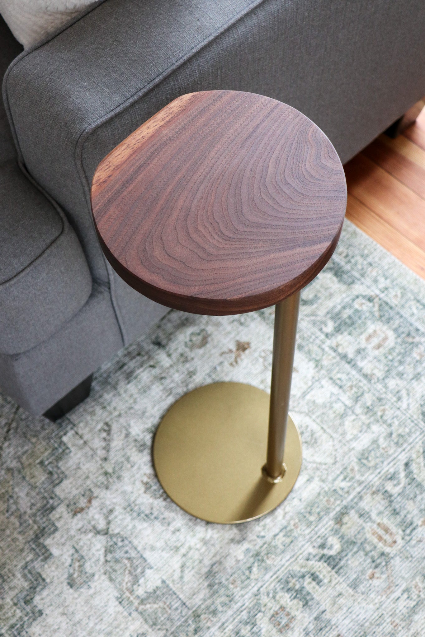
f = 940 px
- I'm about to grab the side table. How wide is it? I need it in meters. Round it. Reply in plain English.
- 0.3 m or so.
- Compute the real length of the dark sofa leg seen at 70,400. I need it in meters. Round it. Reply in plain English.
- It's 0.1 m long.
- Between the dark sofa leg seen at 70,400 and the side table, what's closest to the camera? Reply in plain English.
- The side table is closer.
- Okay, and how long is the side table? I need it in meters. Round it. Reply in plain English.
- Around 0.6 m long.
